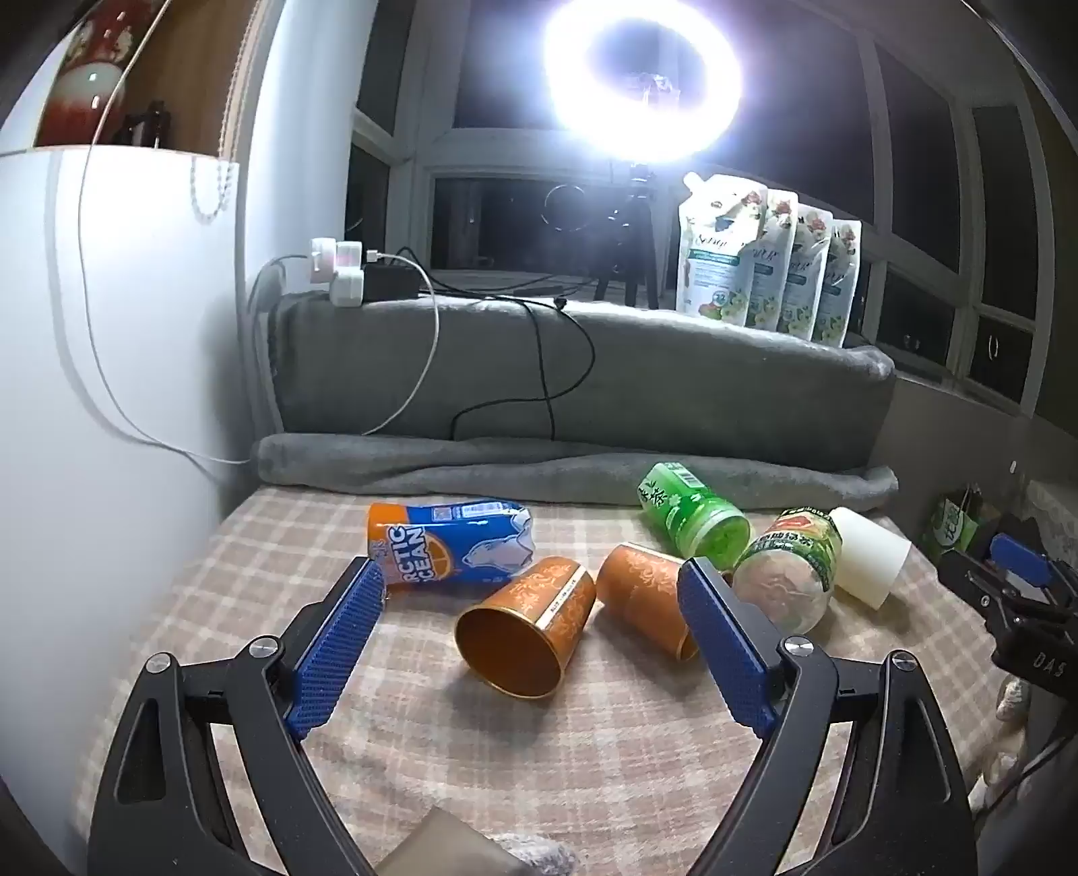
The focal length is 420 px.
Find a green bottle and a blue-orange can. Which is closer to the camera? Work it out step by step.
Green bottle: at (694, 515), depth ≈ 33.6 cm
Blue-orange can: at (451, 542), depth ≈ 29.1 cm
Compare the depths: 29.1 < 33.6
Closer to the camera: blue-orange can
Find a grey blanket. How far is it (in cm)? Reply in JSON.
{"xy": [573, 465], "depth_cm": 43.2}
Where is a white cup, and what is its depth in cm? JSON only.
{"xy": [869, 556], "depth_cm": 27.3}
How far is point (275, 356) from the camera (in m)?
0.411
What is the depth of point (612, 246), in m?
0.462
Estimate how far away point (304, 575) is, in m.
0.303
